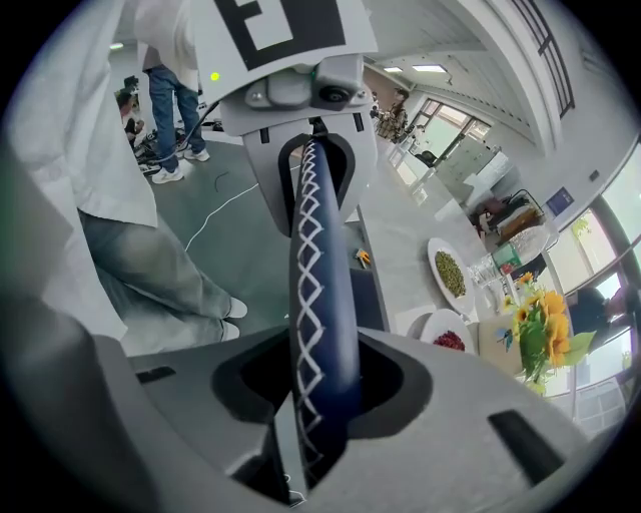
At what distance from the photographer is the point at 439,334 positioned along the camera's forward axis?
150 millimetres

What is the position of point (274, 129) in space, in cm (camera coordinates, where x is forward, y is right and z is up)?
(8.4, -3.3, 8.3)

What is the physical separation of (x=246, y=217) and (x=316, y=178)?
110.4 cm

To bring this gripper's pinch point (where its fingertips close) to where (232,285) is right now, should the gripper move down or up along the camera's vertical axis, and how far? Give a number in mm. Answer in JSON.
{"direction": "down", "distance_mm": 141}

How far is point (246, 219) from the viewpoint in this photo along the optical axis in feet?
3.32

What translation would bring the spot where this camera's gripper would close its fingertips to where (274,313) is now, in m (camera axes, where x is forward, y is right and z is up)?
(0.687, -0.263, -0.295)

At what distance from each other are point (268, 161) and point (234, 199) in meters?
1.21

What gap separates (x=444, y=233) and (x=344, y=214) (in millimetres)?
330

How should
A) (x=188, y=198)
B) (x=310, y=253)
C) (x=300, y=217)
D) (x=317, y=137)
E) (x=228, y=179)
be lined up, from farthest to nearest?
(x=228, y=179)
(x=188, y=198)
(x=317, y=137)
(x=300, y=217)
(x=310, y=253)

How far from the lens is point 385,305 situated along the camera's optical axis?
154 millimetres

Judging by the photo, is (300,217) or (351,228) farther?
(351,228)

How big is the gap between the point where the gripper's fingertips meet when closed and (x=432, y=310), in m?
0.17

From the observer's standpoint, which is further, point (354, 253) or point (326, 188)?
point (354, 253)

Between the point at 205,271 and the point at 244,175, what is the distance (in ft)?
3.10

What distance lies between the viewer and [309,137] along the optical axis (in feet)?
0.31

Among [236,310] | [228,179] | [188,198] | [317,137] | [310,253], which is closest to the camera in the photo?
[310,253]

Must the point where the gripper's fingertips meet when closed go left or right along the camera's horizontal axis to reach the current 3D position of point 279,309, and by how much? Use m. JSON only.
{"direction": "left", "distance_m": 0.240}

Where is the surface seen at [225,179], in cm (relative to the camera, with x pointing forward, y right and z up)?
(113.2, -86.2, 63.6)

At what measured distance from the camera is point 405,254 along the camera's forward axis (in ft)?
0.69

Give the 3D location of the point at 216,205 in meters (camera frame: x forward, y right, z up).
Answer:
(0.978, -0.801, 0.344)

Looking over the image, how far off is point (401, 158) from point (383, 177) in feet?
1.27

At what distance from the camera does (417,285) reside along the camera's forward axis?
188 mm

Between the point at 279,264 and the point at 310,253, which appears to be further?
the point at 279,264

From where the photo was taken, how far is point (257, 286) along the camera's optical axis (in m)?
0.83

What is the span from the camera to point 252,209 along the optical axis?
1070mm

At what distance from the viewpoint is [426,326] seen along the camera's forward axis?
0.468 ft

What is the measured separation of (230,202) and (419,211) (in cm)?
121.7
